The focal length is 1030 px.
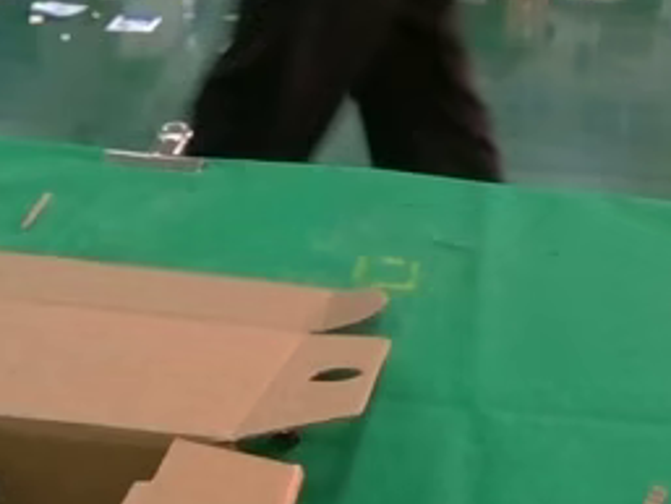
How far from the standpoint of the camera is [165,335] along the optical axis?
1.791 ft

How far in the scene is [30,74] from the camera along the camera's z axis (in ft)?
10.224

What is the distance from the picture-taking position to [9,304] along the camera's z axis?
58.4cm

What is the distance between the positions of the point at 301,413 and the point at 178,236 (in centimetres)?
26.9

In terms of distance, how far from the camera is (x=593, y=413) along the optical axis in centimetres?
51.0

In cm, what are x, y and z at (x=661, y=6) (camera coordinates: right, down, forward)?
(132.9, -99.9, 400.8)

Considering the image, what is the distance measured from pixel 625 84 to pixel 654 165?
61.9 centimetres

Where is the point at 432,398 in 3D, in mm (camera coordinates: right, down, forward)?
(50, 74, 524)

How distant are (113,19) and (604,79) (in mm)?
1698

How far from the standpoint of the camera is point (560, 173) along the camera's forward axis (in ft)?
8.826

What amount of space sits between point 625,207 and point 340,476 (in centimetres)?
34.8

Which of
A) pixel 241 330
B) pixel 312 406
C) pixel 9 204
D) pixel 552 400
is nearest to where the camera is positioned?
pixel 312 406

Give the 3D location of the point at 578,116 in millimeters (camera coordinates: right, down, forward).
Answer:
(737, -411, 3032)

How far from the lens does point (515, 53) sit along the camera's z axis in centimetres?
349.4

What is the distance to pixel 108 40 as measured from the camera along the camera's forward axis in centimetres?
340.8

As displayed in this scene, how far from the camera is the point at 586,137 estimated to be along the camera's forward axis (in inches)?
114.19

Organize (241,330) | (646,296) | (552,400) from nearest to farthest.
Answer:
(552,400)
(241,330)
(646,296)

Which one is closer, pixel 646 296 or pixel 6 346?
pixel 6 346

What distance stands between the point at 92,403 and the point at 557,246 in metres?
0.342

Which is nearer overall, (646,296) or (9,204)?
(646,296)

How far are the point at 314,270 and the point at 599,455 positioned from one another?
0.225 meters

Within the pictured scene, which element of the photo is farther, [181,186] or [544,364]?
[181,186]

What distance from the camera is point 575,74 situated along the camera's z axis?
10.952ft
